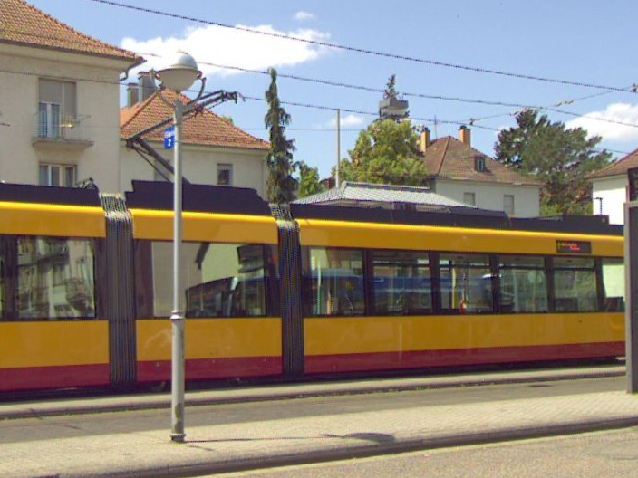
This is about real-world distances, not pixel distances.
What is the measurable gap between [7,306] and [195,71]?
18.1 ft

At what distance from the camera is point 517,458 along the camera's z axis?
8390 millimetres

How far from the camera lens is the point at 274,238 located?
1610cm

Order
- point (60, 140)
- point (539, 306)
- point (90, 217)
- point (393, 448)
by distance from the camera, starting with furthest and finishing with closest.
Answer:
point (60, 140), point (539, 306), point (90, 217), point (393, 448)

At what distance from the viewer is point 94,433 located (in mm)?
8487

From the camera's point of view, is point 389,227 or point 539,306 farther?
point 539,306

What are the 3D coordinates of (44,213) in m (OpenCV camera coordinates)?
(-4.18, -0.40, 13.18)

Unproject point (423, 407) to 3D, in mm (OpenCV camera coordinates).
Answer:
(1202, 1932, 10861)

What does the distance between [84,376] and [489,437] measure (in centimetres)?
652

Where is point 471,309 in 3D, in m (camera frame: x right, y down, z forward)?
(3.06, 1.40, 19.14)

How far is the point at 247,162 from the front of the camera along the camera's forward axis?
174 ft

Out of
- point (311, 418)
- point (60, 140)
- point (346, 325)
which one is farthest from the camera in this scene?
point (60, 140)

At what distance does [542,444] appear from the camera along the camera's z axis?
911 centimetres

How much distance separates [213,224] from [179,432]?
7031 millimetres

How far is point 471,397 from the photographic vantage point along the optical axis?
39.5ft

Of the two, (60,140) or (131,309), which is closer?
(131,309)

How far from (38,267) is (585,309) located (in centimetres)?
1332

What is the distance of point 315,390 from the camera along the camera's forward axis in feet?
46.2

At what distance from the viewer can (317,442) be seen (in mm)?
8449

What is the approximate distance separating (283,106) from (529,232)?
3235cm

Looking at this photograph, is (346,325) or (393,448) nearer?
(393,448)

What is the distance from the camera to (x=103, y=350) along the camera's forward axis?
44.8ft

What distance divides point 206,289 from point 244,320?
8.84ft
